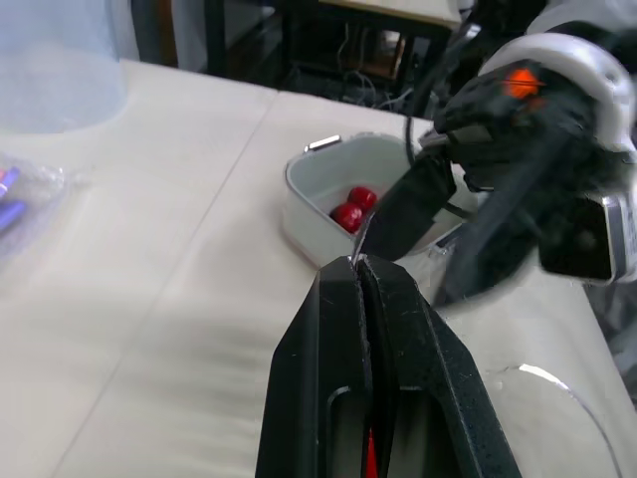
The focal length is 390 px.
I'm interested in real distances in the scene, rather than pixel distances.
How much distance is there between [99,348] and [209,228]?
0.145 meters

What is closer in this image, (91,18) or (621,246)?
(621,246)

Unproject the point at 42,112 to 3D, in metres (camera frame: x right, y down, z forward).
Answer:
(-0.315, -0.144, 0.440)

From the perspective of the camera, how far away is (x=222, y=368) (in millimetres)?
283

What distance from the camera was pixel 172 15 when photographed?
107.8 cm

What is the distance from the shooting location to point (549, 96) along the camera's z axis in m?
0.133

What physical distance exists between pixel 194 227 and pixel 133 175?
0.106 metres

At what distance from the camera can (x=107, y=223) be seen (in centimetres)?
36.7

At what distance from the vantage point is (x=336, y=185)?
1.399ft

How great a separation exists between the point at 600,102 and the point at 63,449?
32.0 centimetres

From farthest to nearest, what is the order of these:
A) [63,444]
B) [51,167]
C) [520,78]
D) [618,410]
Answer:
[51,167] > [618,410] > [63,444] > [520,78]

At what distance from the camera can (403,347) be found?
0.200ft

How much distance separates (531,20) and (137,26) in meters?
1.126

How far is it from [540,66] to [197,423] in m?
0.267

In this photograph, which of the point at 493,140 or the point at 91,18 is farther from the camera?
the point at 91,18

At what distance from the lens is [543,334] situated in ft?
1.154

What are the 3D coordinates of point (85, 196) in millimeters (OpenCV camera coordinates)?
(-234, -42, 387)

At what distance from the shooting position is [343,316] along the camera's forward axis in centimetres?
6.8

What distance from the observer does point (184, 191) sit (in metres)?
0.416

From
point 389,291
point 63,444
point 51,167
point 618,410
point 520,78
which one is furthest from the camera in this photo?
point 51,167

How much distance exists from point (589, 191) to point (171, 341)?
276mm

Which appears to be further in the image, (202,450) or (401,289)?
(202,450)

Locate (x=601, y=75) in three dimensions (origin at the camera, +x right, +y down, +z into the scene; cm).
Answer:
(9.4, -5.5, 13.0)
